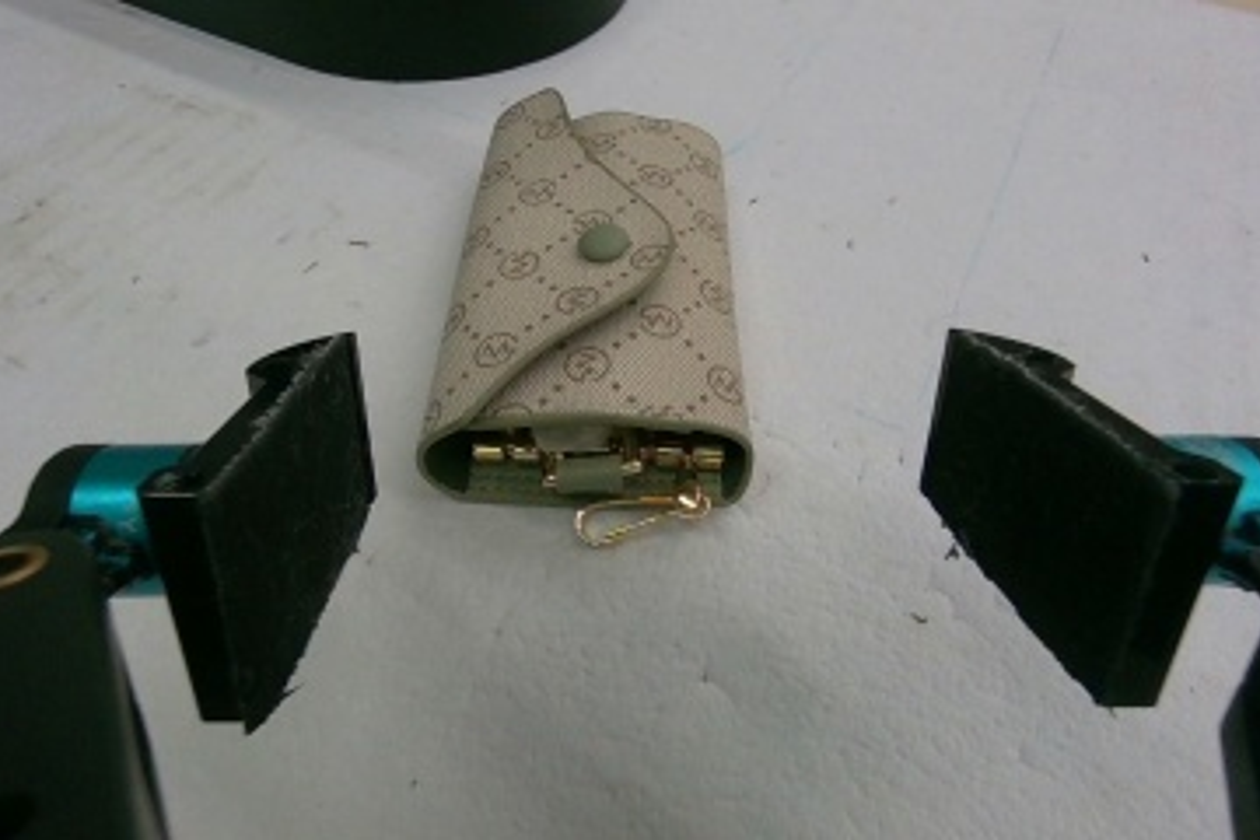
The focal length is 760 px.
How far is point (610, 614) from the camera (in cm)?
13.7
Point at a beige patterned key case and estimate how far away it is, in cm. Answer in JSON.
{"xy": [586, 404], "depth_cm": 13.6}
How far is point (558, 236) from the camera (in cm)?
15.8
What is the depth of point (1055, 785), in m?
0.12
